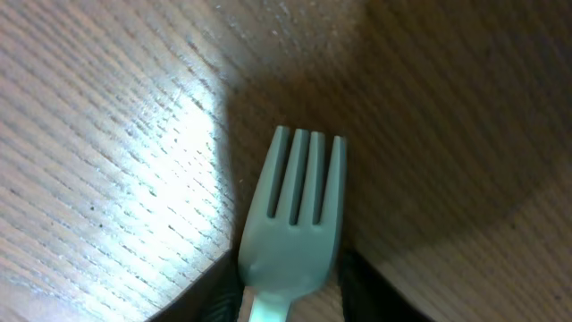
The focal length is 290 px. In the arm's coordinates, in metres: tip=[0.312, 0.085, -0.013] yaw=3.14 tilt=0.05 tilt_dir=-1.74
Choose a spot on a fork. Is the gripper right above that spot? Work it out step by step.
Fork: at (290, 235)
Spot straight below the gripper: (285, 264)
Error right in the picture ≈ 0.002 m
Error up in the picture ≈ 0.020 m
Picture right, in the arm's axes = (cos(yaw), sin(yaw)) = (cos(3.14), sin(3.14)) = (-1.000, 0.002)
Picture up, in the arm's axes = (-sin(yaw), cos(yaw)) = (-0.002, -1.000)
Move = error right · picture right + error up · picture up = 0.002 · (-1.000, 0.002) + 0.020 · (-0.002, -1.000) = (-0.002, -0.020) m
New position = tip + move = (0.312, 0.085) + (-0.002, -0.020) = (0.310, 0.065) m
Length of the move = √((-0.002)² + (-0.020)²) = 0.02010 m
Lined up (within 0.02 m)? 0.02010 ≥ 0.02, so no
